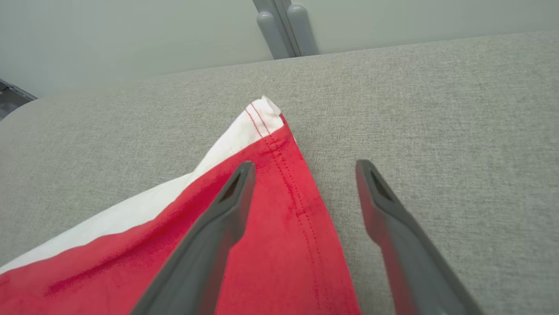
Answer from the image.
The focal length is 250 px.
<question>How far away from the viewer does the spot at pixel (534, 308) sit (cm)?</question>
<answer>11.1 centimetres</answer>
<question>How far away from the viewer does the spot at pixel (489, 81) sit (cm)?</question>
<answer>17.5 centimetres</answer>
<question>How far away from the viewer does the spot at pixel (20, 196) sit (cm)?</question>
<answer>27.8 centimetres</answer>
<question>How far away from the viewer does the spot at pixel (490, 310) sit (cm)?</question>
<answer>11.7 centimetres</answer>
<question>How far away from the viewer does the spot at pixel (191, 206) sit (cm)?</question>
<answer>16.9 centimetres</answer>
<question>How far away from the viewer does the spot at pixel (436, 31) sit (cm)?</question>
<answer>46.5 centimetres</answer>
